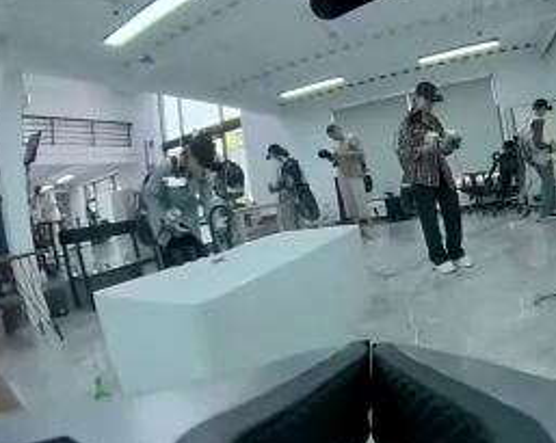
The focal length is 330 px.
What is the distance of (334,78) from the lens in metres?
4.50

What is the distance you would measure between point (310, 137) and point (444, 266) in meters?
3.15

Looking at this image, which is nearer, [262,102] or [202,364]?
[202,364]

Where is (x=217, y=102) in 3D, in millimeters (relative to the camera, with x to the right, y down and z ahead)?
(-1013, -1849, 5096)

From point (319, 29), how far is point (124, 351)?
12.731 feet

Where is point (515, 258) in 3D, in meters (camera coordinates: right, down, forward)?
(1.966, 0.366, 2.278)

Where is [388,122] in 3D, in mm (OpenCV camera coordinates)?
(1641, -1519, 4615)

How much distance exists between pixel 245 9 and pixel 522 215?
4535 millimetres

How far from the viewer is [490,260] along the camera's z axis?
2442mm

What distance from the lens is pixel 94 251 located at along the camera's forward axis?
3779 mm

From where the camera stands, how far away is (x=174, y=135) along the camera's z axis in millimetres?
5258

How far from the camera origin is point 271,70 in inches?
187.48

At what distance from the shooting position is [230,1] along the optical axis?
2.96m

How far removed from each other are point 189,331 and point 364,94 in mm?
4496

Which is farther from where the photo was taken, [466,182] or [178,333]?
[466,182]

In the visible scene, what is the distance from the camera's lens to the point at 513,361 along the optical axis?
43.21 inches

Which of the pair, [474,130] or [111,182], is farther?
[111,182]

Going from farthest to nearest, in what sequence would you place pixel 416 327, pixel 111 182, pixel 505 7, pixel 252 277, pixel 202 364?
pixel 111 182
pixel 505 7
pixel 416 327
pixel 252 277
pixel 202 364

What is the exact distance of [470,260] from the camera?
7.922 ft

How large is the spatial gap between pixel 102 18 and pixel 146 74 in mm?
1334

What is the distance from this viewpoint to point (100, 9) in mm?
2794

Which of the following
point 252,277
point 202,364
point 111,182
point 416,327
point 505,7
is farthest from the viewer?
point 111,182

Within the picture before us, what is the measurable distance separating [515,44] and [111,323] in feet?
18.39
